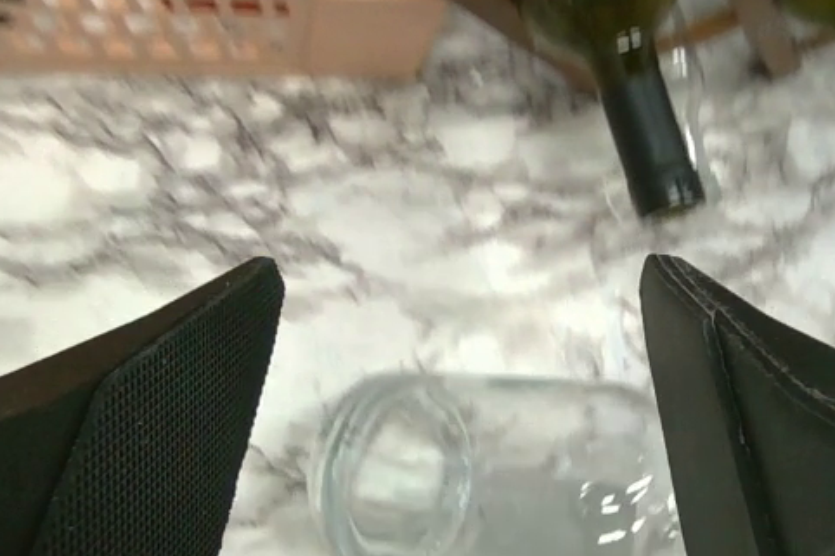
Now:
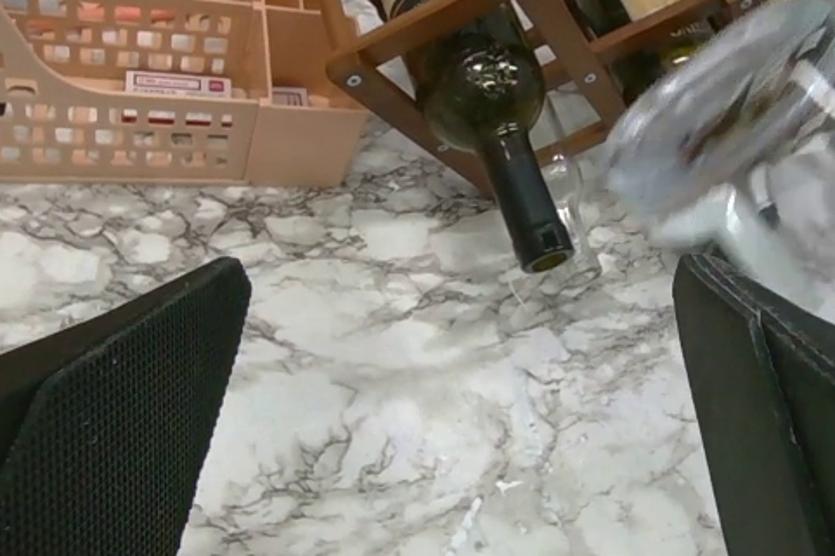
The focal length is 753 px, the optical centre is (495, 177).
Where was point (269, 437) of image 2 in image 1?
[334, 374]
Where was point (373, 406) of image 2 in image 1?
[449, 339]
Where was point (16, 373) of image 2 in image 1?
on the gripper
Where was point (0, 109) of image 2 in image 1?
out of view
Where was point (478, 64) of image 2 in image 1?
out of view
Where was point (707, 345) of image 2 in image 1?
on the gripper
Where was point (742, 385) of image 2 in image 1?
on the gripper
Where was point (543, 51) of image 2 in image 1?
out of view
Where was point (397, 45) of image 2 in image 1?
out of view
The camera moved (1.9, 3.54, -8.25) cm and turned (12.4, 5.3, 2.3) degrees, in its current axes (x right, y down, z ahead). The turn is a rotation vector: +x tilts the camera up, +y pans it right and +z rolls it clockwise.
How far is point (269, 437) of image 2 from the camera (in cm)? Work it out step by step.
Match in image 1: (334, 374)
Lens distortion: small
Without the rotation = (334, 374) rotated by (-12.4, -5.3, -2.3) degrees = (254, 578)
Parallax in y = 578 - 437 = 141 px
Pixels from centre = 578 - 177 = 401 px
Depth = (focal length * move down - pixels from centre * move ahead) / parallax = (753 * 3.54 - 401 * (-8.25)) / 141 = (2665.62 - (-3308.25)) / 141 = 5973.87 / 141 = 42.4 cm
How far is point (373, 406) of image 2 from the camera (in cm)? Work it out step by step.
Match in image 1: (449, 339)
Lens distortion: small
Without the rotation = (449, 339) rotated by (-12.4, -5.3, -2.3) degrees = (383, 527)
Parallax in y = 527 - 406 = 121 px
Pixels from centre = 527 - 177 = 350 px
Depth = (focal length * move down - pixels from centre * move ahead) / parallax = (753 * 3.54 - 350 * (-8.25)) / 121 = (2665.62 - (-2887.5)) / 121 = 5553.12 / 121 = 45.9 cm
